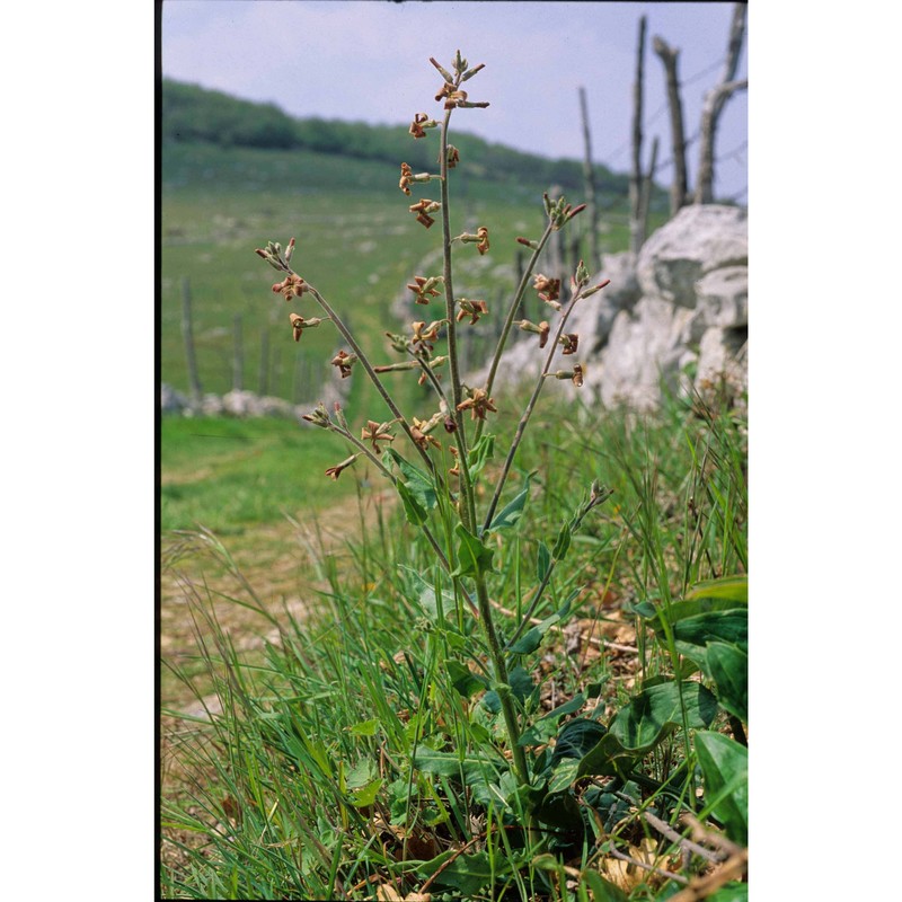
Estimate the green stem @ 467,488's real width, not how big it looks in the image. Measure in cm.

0.5 cm

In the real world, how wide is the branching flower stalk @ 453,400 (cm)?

16.5 cm

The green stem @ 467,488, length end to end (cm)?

41.0 cm

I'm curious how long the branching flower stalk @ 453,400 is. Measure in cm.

44.0 cm

